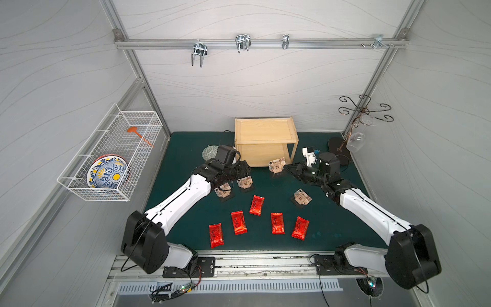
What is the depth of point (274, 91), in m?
1.044
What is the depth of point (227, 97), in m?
1.078
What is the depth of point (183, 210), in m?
0.494
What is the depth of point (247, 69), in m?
0.935
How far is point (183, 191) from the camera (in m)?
0.505
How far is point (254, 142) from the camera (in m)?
0.908
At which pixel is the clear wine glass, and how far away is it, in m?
(356, 140), 0.909 m
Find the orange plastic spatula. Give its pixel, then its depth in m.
(132, 129), 0.799 m
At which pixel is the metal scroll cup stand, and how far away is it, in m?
(344, 110), 0.877 m
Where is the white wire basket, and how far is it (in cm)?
(128, 139), 77.4 cm
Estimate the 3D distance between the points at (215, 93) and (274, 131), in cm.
39.5
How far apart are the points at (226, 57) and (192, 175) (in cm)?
61.2
